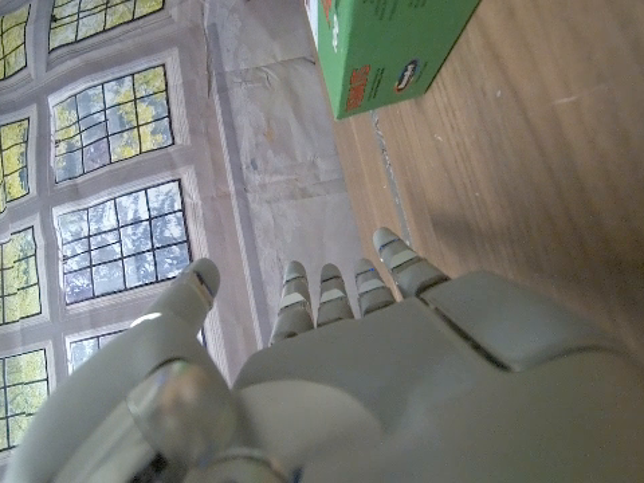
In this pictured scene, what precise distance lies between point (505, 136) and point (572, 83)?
32mm

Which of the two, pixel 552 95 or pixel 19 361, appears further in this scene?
pixel 19 361

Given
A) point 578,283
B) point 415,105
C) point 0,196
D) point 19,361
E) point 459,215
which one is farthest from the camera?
point 0,196

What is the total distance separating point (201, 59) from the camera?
578mm

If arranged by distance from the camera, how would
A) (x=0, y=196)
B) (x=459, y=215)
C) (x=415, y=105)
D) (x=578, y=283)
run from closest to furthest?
(x=578, y=283), (x=459, y=215), (x=415, y=105), (x=0, y=196)

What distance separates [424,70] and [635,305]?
0.119 meters

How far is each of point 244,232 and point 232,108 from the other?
0.740 feet

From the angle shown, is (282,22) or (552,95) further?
(282,22)

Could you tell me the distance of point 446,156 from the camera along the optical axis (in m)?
0.178

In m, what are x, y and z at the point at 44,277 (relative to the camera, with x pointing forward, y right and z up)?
(0.557, -0.579, -0.068)

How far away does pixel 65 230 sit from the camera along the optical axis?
56.4 centimetres

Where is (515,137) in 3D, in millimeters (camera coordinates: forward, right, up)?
(123, 72, 36)

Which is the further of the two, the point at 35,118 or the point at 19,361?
the point at 35,118

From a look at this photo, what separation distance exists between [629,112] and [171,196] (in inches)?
23.34

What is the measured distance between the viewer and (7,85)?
2.050 feet

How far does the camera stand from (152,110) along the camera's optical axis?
56.9 cm

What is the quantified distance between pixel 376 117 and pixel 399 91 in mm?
116

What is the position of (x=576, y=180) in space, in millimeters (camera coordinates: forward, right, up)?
(102, 77, 17)

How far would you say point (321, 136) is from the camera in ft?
1.828

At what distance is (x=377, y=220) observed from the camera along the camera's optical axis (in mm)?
375

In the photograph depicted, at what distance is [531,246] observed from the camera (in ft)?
0.421

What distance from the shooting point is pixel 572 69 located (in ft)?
0.311

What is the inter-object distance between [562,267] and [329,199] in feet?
1.444
